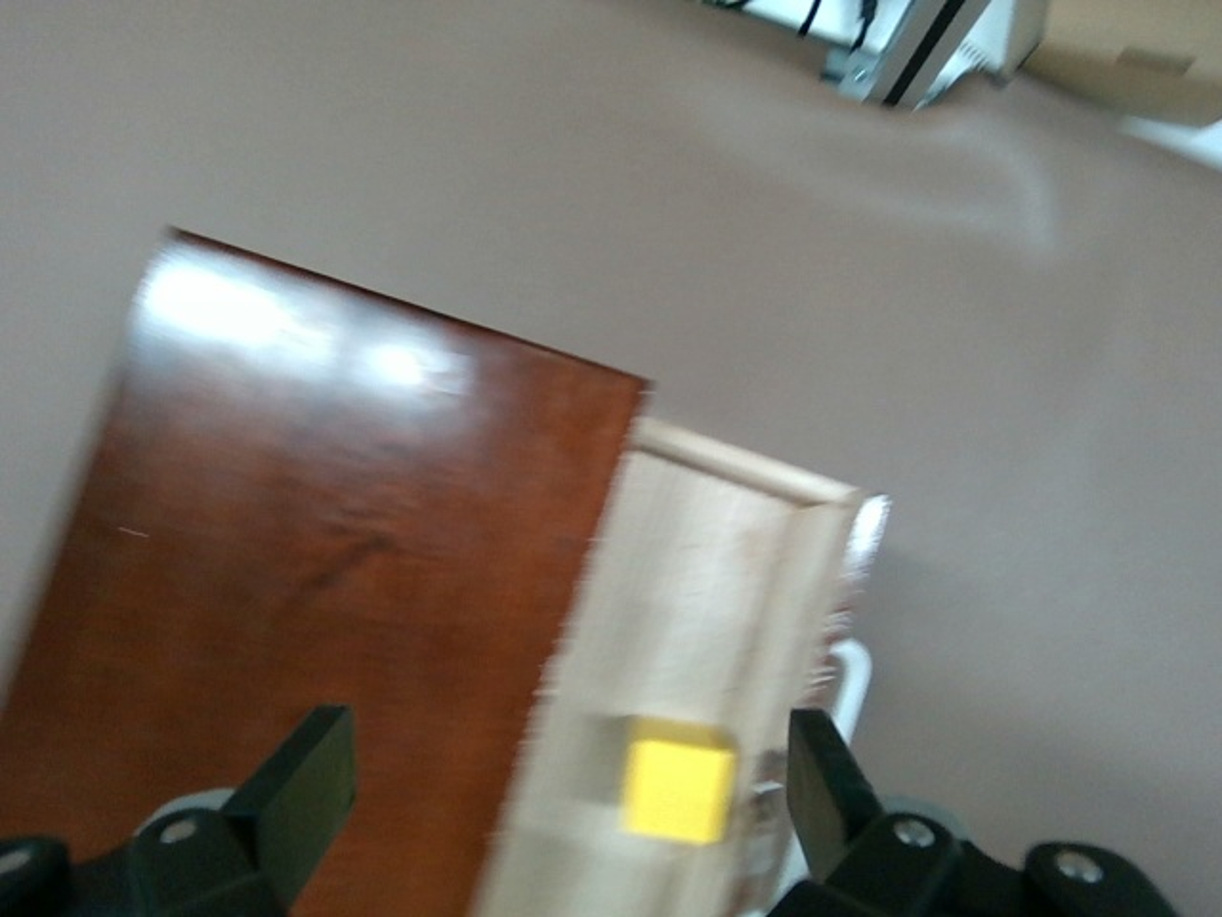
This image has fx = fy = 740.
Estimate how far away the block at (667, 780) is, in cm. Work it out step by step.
Real size ≈ 5.9 cm
Edge pixels: (623, 773), (732, 790)
Apparent size = √((732 − 623)² + (790 − 773)²) = 110 px
Distance from the camera = focal length × real size / apparent size = 740 × 5.9 / 110 = 39.7 cm
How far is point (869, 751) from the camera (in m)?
0.552
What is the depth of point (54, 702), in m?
0.356
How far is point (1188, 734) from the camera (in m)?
0.548
